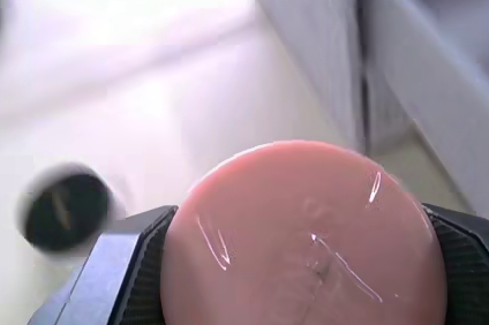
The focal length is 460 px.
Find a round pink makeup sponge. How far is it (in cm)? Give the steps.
Pixel: (305, 292)
Endpoints: (162, 286), (444, 286)
Size in pixels = 444 − 162 = 282 px
Real size ≈ 5.1 cm
Depth = focal length × real size ÷ size in pixels = 460 × 5.1 ÷ 282 = 8.3 cm
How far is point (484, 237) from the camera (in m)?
0.073
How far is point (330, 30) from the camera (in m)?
0.204
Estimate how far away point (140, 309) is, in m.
0.070
